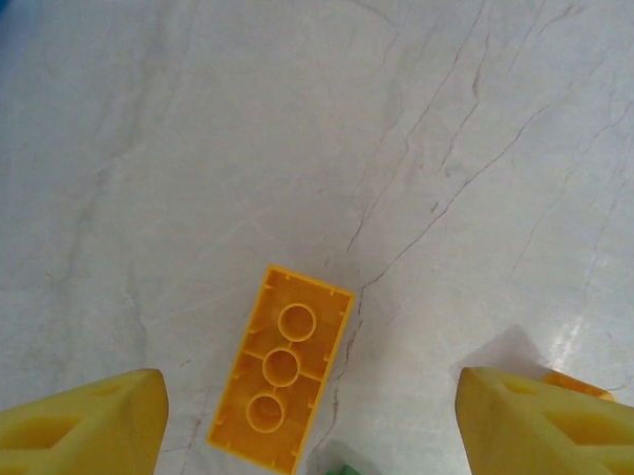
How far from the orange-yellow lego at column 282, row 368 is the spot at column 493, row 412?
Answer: around 0.079 m
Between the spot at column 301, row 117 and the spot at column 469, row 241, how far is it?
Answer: around 0.084 m
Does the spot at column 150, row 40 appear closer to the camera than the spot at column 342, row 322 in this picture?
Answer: no
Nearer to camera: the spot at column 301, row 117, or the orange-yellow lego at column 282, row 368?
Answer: the orange-yellow lego at column 282, row 368
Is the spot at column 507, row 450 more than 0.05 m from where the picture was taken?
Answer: yes
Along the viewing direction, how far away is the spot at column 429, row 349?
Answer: around 0.157 m
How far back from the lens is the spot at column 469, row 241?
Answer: around 0.161 m
